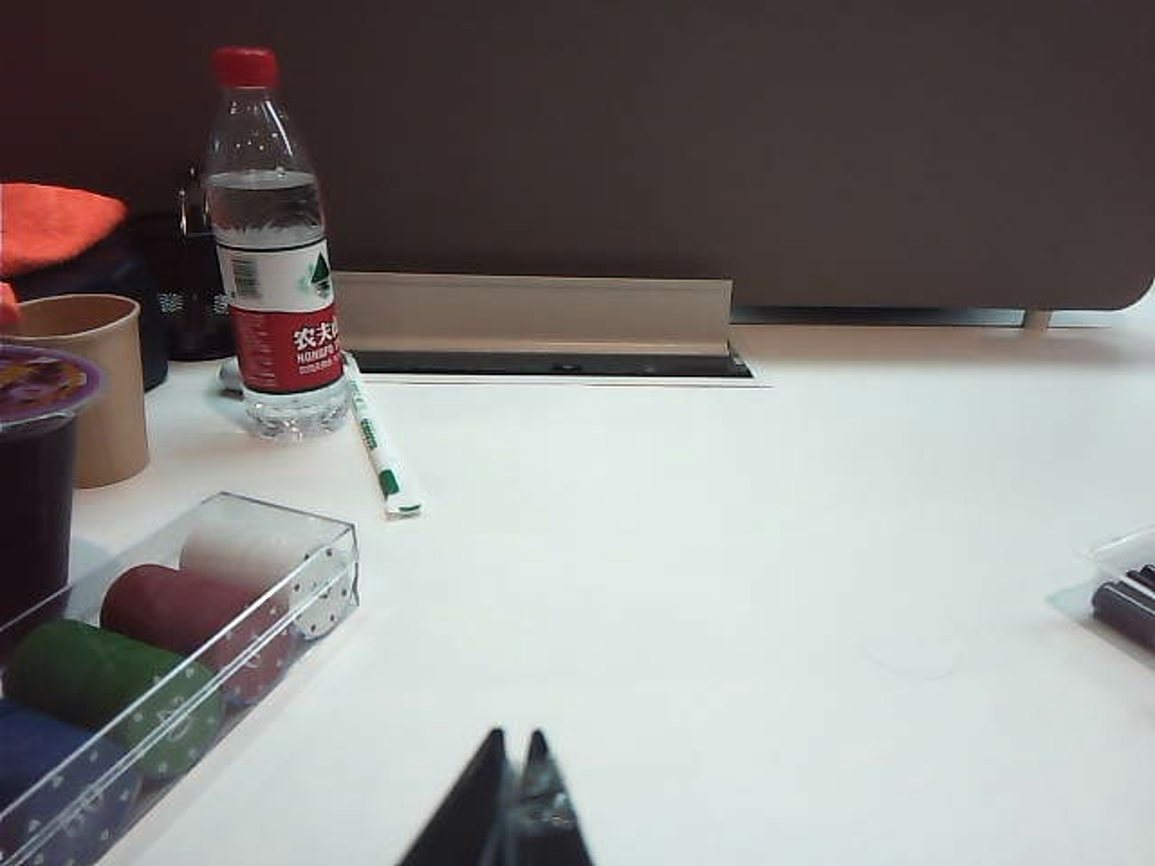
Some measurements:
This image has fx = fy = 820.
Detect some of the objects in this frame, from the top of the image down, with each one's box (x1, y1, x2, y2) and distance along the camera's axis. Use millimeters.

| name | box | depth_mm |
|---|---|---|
| plastic water bottle | [204, 47, 348, 438] | 464 |
| black mesh pen holder | [130, 171, 235, 361] | 630 |
| orange cloth | [0, 182, 126, 278] | 548 |
| brown paper cup | [9, 294, 150, 487] | 434 |
| dark cup with lid | [0, 343, 103, 659] | 308 |
| clear plastic box | [0, 493, 357, 866] | 277 |
| white fabric roll | [180, 520, 352, 640] | 342 |
| dark red fabric roll | [101, 565, 292, 704] | 310 |
| green fabric roll | [4, 619, 224, 779] | 278 |
| blue fabric roll | [0, 700, 141, 866] | 233 |

